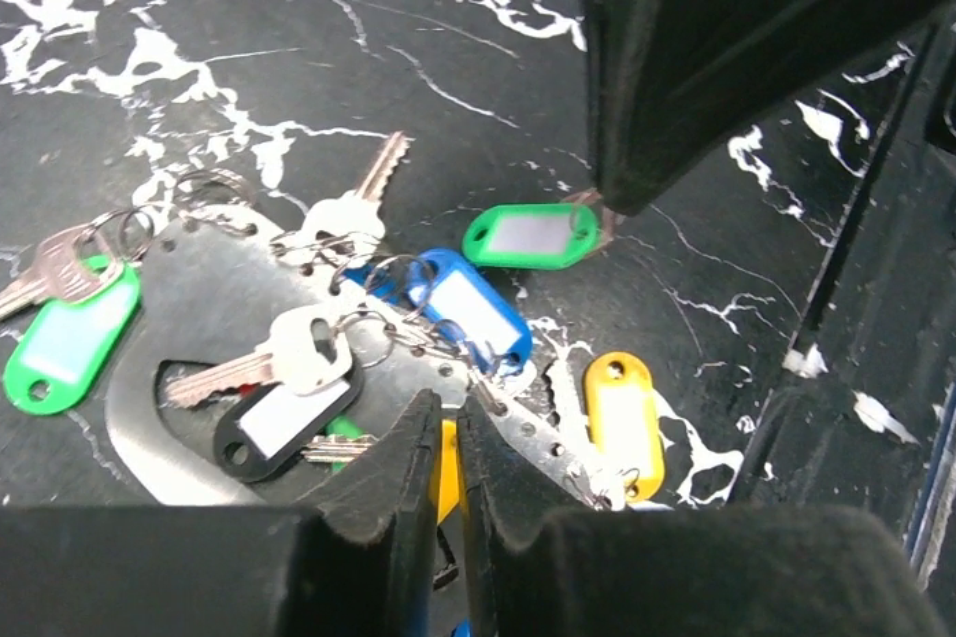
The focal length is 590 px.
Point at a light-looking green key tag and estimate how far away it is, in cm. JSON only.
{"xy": [58, 359], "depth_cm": 16.5}
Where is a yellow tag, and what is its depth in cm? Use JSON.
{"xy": [618, 380], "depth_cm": 19.7}
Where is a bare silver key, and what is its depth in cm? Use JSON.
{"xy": [58, 277], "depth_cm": 17.0}
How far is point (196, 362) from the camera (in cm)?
16.9
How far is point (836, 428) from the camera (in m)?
0.218
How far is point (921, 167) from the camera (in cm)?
25.4
